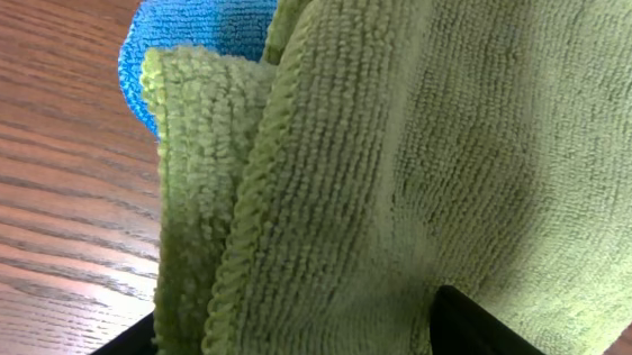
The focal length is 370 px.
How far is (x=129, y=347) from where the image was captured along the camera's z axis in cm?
6.2

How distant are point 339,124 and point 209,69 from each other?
25 millimetres

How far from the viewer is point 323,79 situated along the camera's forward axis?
66 mm

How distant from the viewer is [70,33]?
174mm

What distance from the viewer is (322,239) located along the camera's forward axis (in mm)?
67

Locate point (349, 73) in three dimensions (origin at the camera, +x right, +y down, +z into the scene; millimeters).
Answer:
(6, -19, 66)

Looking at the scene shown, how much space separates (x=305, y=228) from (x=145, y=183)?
0.495 feet

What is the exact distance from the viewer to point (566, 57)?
0.333 ft

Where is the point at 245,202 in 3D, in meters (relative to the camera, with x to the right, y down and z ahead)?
(-0.012, 0.004, 0.065)

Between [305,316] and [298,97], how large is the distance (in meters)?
0.040

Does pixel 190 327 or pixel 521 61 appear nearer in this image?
pixel 190 327

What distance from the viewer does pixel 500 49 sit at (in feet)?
0.313

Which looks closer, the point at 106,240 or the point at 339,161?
the point at 339,161

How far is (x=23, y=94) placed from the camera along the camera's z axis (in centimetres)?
17.4

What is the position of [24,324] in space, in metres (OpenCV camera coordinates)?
(-0.149, 0.075, 0.186)

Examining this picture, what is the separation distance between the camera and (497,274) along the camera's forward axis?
9.8 centimetres

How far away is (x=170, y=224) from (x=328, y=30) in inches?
1.76

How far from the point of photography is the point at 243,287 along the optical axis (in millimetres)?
64

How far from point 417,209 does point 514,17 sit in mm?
59

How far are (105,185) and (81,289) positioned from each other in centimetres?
5.6

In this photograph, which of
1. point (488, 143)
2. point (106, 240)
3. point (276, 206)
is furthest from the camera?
point (106, 240)

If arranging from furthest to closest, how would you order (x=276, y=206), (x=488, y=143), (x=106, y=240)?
(x=106, y=240) > (x=488, y=143) > (x=276, y=206)

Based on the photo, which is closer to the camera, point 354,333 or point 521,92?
point 354,333
